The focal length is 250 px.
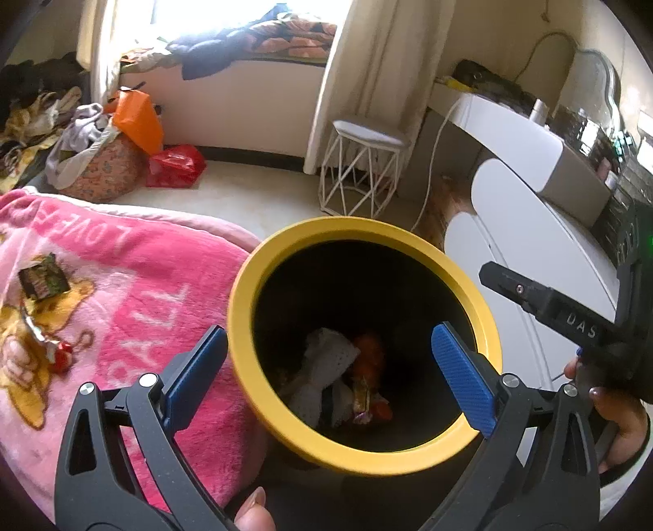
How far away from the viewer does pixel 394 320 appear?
0.35 metres

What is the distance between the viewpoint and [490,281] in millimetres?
151

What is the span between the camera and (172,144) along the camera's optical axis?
4.177ft

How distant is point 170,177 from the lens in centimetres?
112.8

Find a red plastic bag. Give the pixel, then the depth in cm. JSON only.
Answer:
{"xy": [175, 165], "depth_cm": 110.8}

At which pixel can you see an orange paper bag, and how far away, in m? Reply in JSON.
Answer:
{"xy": [136, 118], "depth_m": 0.874}

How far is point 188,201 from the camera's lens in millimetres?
1092

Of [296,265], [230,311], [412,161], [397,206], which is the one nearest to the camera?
[230,311]

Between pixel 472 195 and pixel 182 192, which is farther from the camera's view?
pixel 182 192

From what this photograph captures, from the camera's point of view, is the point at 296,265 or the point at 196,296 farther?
the point at 296,265

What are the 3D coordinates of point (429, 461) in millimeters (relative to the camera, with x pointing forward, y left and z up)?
(122, -72, -140)

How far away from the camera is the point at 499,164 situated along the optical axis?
52.3 cm

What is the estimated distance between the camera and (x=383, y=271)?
1.059ft

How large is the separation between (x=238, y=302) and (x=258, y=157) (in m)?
1.41

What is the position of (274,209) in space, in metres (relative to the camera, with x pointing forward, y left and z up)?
(1.160, 0.246, 0.240)

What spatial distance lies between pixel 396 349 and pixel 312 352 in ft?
0.42

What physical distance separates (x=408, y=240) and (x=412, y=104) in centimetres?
108.9

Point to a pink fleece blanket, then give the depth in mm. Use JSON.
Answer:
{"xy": [154, 285], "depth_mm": 212}

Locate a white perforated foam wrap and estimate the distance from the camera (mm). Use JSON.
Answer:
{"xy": [323, 368], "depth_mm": 338}

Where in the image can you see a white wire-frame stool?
[358, 172]

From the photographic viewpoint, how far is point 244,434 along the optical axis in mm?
164

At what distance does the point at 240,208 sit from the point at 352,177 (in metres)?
0.66
